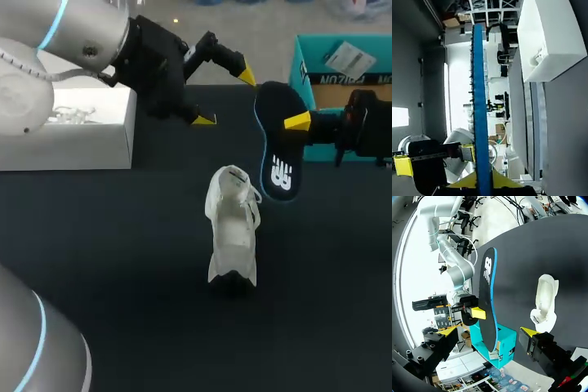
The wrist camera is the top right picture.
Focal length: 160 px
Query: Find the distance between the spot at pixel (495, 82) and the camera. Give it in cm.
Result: 432
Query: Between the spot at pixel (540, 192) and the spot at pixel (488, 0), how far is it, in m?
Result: 4.48
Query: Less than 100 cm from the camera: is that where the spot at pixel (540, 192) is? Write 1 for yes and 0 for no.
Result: 0
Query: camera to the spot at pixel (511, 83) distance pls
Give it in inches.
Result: 90
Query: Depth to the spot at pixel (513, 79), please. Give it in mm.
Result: 2140
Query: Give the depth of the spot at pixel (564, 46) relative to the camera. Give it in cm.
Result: 41
